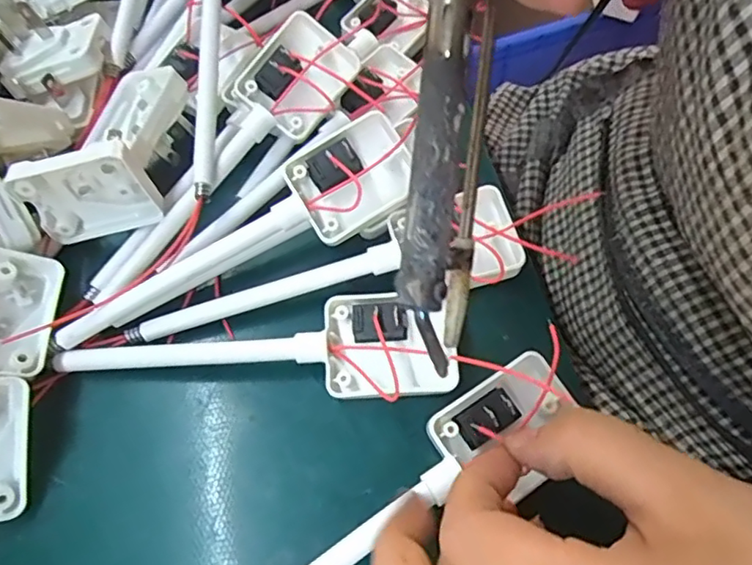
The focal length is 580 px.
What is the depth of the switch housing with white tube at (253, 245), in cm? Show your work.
Endpoints: (57, 347), (380, 114)
Physical size ≈ 15.2 cm
Size in the image = √((380 - 57)² + (347 - 114)²) = 398 px
Distance = focal length · physical size / size in the image = 580 · 15.2 / 398 = 22.2 cm
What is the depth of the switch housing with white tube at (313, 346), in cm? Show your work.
Endpoints: (54, 362), (423, 344)
Physical size ≈ 13.7 cm
Size in the image = √((423 - 54)² + (362 - 344)²) = 369 px
Distance = focal length · physical size / size in the image = 580 · 13.7 / 369 = 21.5 cm
